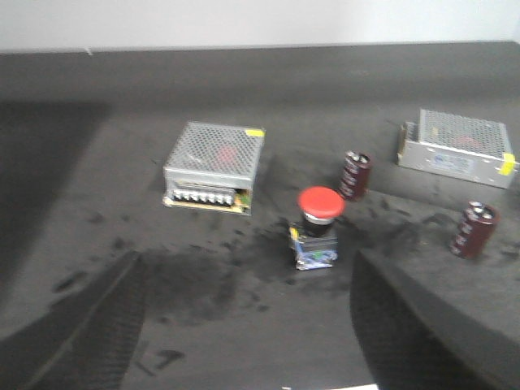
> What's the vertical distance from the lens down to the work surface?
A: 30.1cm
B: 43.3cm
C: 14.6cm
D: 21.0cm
A: 30.1cm
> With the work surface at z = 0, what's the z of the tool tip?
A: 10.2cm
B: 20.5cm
B: 20.5cm
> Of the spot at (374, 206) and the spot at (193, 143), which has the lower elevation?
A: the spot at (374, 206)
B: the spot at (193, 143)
A: the spot at (374, 206)
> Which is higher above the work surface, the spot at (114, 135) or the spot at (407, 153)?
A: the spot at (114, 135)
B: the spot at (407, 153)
B: the spot at (407, 153)
